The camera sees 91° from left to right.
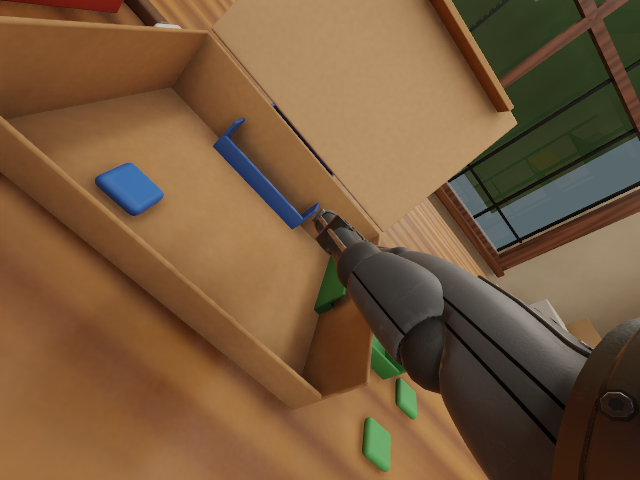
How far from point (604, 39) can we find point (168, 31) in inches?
77.44

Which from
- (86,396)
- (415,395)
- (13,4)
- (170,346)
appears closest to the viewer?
(86,396)

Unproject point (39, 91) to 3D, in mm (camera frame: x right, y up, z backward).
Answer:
(-138, 73, -155)

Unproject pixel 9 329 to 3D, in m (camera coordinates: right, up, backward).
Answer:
(-0.117, -0.034, -0.119)

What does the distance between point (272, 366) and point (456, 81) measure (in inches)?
10.22

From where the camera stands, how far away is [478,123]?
0.894 feet

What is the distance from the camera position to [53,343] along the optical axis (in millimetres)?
126

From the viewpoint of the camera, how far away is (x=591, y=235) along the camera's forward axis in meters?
1.910

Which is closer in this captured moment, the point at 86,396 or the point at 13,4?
the point at 86,396

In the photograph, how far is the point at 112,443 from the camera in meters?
0.125

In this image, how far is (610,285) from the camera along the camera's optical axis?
205.1cm

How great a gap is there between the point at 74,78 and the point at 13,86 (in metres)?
0.032

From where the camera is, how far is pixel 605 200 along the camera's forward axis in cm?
176.0

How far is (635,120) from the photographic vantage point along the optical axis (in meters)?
1.528

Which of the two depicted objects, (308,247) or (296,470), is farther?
(308,247)

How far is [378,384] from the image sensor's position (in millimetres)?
279

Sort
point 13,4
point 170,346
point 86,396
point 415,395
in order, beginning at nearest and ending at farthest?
point 86,396, point 170,346, point 13,4, point 415,395

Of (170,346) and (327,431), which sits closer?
(170,346)

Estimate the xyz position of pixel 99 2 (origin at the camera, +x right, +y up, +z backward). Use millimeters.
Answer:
(-169, 182, -241)

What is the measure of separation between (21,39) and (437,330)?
18.4cm

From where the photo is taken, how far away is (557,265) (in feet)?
6.738

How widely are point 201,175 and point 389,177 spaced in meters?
0.159

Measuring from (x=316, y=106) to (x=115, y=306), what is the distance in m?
0.203
